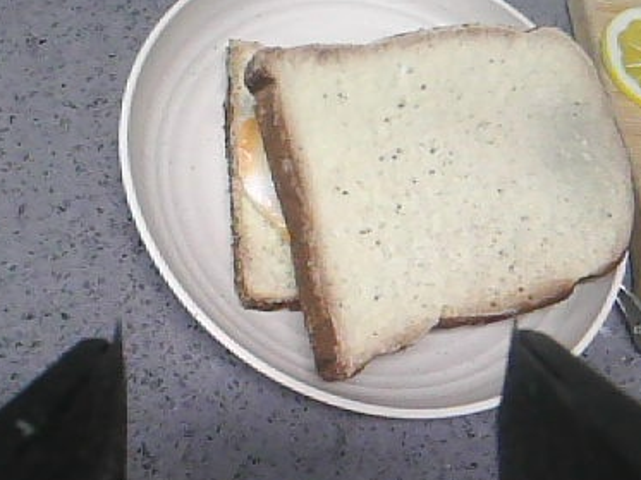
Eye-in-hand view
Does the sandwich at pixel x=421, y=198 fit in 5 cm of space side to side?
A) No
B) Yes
A)
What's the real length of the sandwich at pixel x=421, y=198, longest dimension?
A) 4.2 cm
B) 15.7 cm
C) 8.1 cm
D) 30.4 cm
B)
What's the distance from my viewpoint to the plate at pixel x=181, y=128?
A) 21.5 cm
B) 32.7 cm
B)
